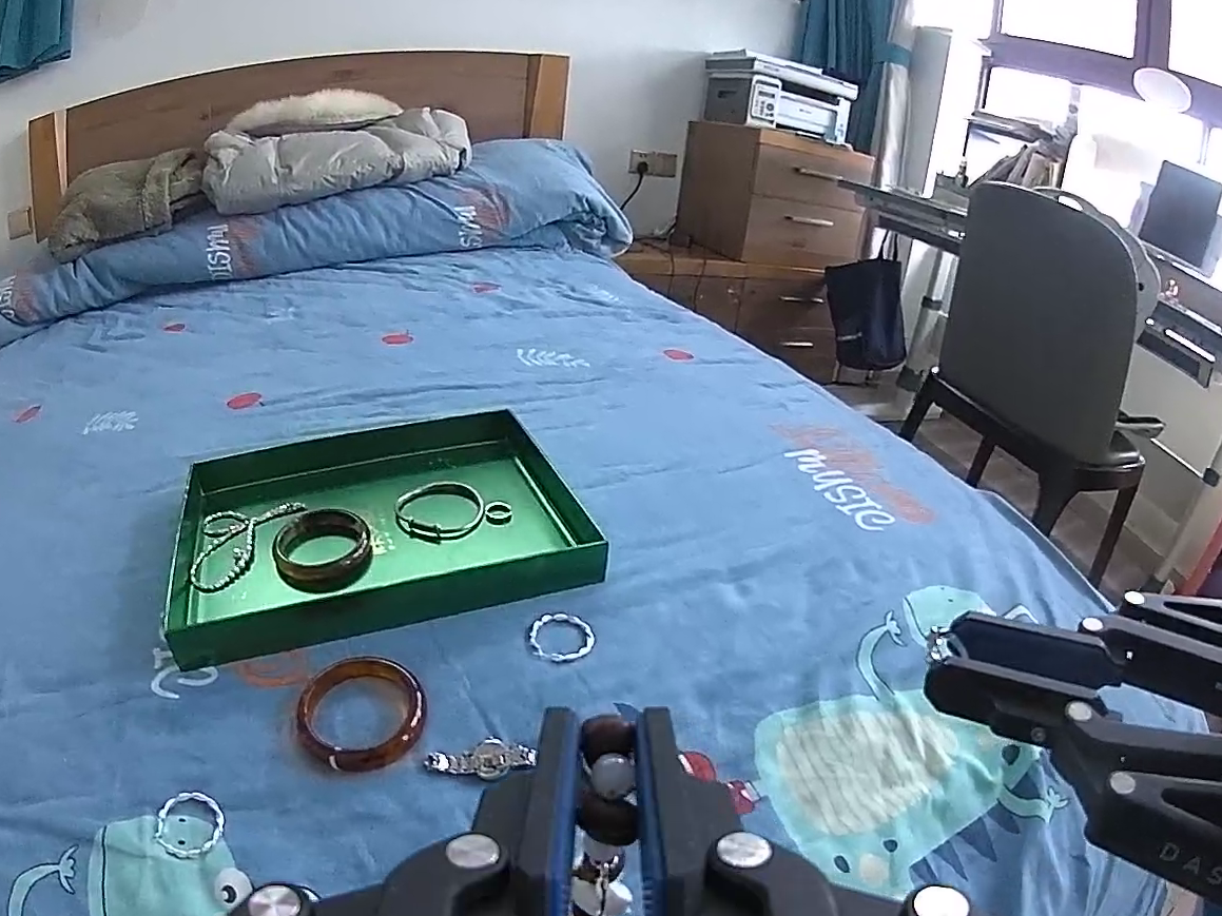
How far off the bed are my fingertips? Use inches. Approximately 7.3 inches
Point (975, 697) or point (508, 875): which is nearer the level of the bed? Point (975, 697)
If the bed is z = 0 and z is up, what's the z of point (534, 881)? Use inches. Approximately 8.6 inches
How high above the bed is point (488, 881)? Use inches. Approximately 8.6 inches
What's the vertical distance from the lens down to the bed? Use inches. Approximately 11.5 inches
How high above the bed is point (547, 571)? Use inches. Approximately 0.8 inches
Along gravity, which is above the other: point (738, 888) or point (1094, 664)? Point (738, 888)
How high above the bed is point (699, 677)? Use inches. Approximately 0.0 inches
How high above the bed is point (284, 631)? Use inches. Approximately 0.7 inches
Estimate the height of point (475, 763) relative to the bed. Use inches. Approximately 0.0 inches
